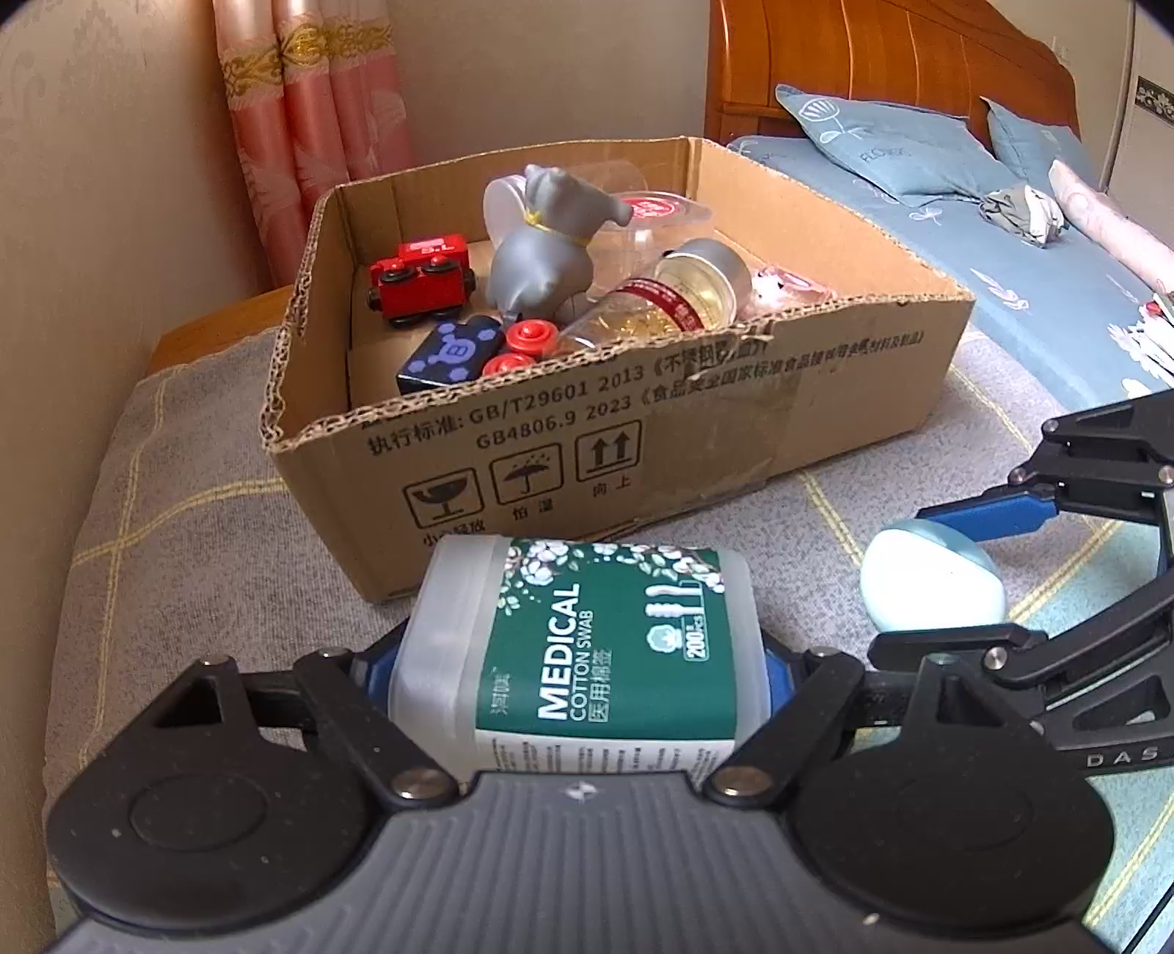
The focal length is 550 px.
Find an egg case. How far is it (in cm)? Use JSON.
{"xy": [932, 580], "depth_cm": 15.0}
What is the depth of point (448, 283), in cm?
24.5
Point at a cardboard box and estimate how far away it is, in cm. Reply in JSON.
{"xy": [661, 439], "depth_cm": 16.1}
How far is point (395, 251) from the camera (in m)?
0.311
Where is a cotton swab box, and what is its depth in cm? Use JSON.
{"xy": [580, 646], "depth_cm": 11.5}
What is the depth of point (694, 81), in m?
1.050
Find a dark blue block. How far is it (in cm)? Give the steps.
Pixel: (452, 355)
Endpoints: (404, 363), (504, 340)
Size in pixels = sqrt((504 - 404)**2 + (363 - 340)**2) = 103 px
Real size ~ 3.7 cm
Depth = focal length * real size / size in pixels = 550 * 3.7 / 103 = 19.8 cm
